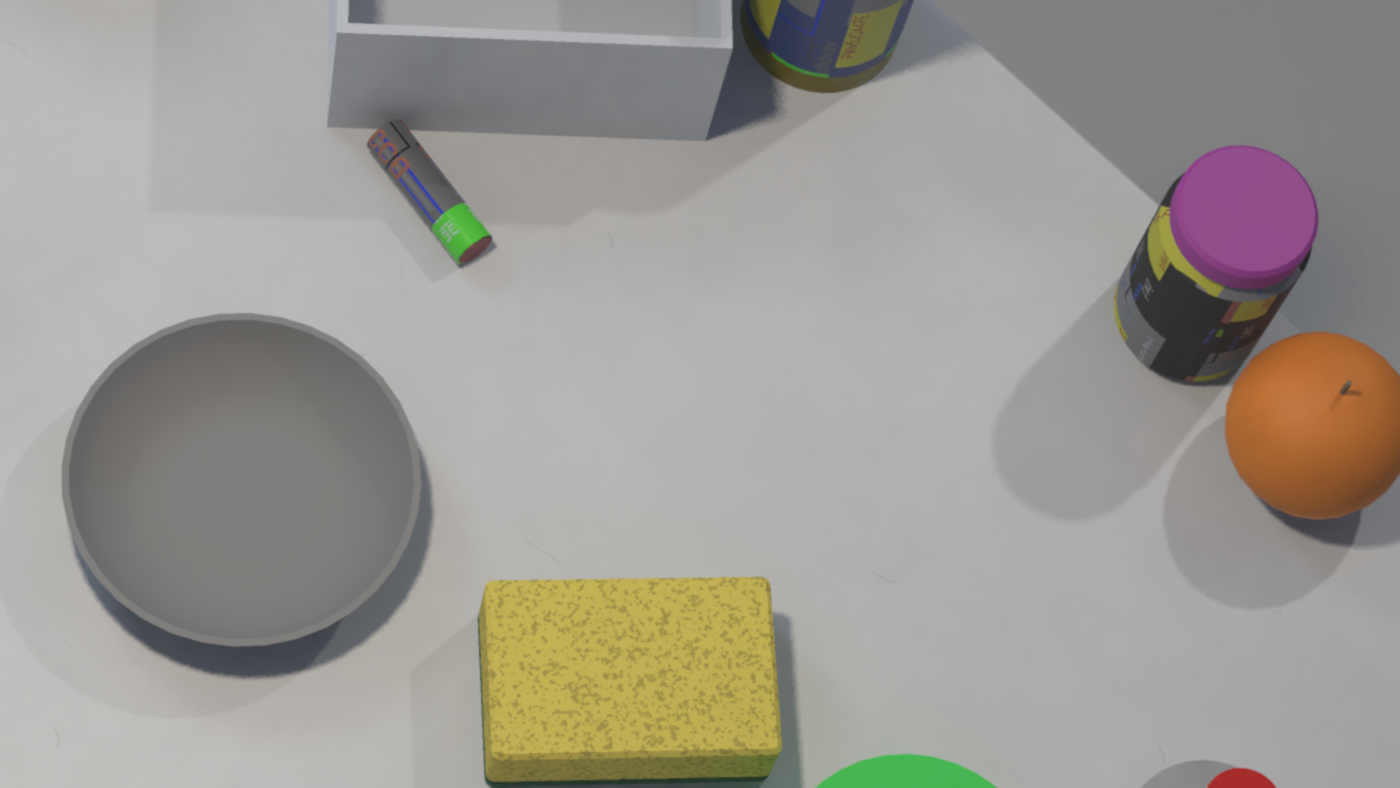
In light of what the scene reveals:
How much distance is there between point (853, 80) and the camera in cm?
176.2

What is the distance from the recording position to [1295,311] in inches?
100.26

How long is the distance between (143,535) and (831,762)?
0.952ft

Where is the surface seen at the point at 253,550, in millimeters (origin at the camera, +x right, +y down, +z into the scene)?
(-179, 63, 1651)

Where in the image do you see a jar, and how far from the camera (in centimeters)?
(1216, 263), 163.9 centimeters

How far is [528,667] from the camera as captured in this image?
1.611m

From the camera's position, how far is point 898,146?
176.3cm

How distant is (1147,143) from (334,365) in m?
1.018

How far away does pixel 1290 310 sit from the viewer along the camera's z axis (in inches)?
100.25

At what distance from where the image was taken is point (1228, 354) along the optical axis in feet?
5.607

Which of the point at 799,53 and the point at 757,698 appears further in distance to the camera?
the point at 799,53

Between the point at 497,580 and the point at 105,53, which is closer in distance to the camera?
the point at 497,580

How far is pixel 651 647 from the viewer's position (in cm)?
162.1

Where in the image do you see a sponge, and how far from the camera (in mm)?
(628,681), 1614 mm

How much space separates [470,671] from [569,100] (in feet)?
0.805

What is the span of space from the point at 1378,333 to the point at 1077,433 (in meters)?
0.868

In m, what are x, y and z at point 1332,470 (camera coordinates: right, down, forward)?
(0.256, 0.031, 1.665)

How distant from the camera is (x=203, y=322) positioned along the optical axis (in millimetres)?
1658
